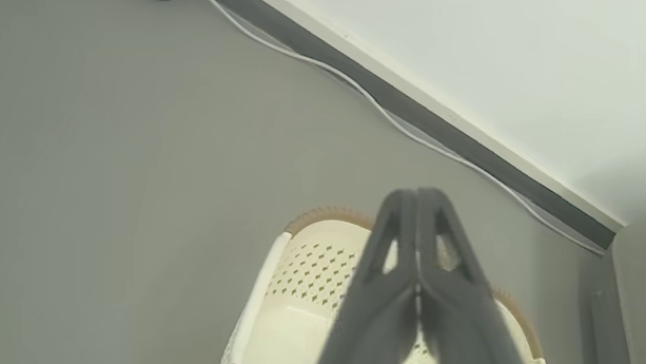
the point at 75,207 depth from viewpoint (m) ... 0.567
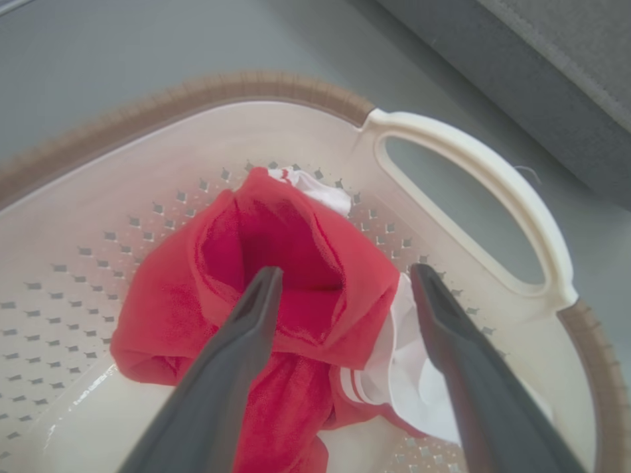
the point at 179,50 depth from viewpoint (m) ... 0.380
